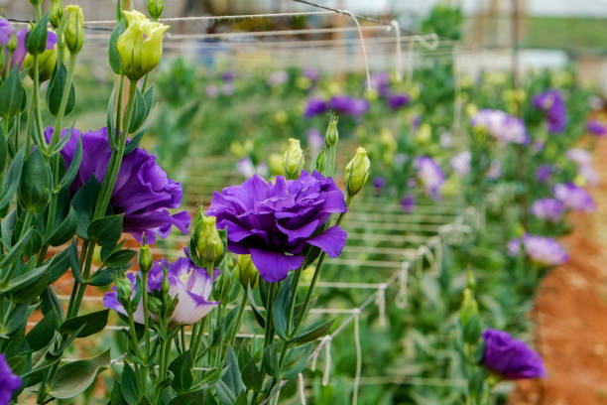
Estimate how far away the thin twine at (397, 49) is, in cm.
117.1
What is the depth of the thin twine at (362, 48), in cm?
95.4
